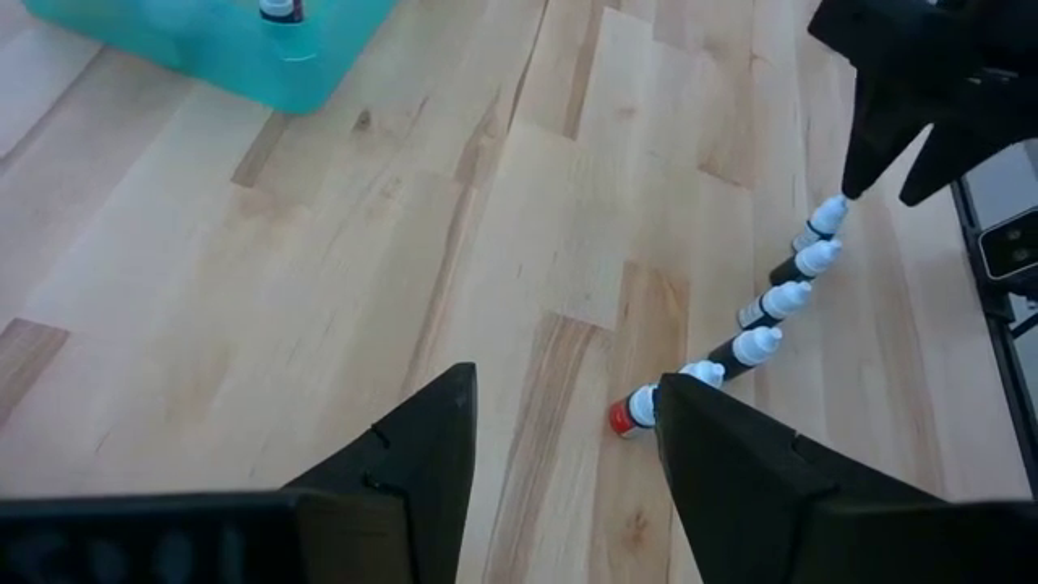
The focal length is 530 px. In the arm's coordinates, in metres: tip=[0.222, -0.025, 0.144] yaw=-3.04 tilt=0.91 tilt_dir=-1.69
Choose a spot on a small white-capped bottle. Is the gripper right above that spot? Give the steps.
Small white-capped bottle: at (633, 412)
Where the gripper would land: (456, 502)
Gap right in the picture ≈ 0.075 m
Gap up in the picture ≈ 0.038 m
Picture right, in the arm's axes = (cos(yaw), sin(yaw)) = (cos(-3.04), sin(-3.04)) = (-0.995, -0.101)
Picture up, in the arm's axes = (-sin(yaw), cos(yaw)) = (0.101, -0.995)
Move = gap right × picture right + gap up × picture up = 0.075 × (-0.995, -0.101) + 0.038 × (0.101, -0.995) = (-0.071, -0.045) m
New position = tip + move = (0.222, -0.025) + (-0.071, -0.045) = (0.151, -0.070) m
Length of the move = √((-0.071)² + (-0.045)²) = 0.084 m
Lined up (within 0.02 m)? 0.084 ≥ 0.02, so no
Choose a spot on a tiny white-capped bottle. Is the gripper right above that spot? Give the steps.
Tiny white-capped bottle: at (802, 268)
Where the gripper would land: (456, 502)
Gap right in the picture ≈ 0.192 m
Gap up in the picture ≈ 0.133 m
Picture right, in the arm's axes = (cos(yaw), sin(yaw)) = (cos(-3.04), sin(-3.04)) = (-0.995, -0.101)
Picture up, in the arm's axes = (-sin(yaw), cos(yaw)) = (0.101, -0.995)
Move = gap right × picture right + gap up × picture up = 0.192 × (-0.995, -0.101) + 0.133 × (0.101, -0.995) = (-0.178, -0.152) m
New position = tip + move = (0.222, -0.025) + (-0.178, -0.152) = (0.044, -0.177) m
Length of the move = √((-0.178)² + (-0.152)²) = 0.234 m
Lined up (within 0.02 m)? 0.234 ≥ 0.02, so no
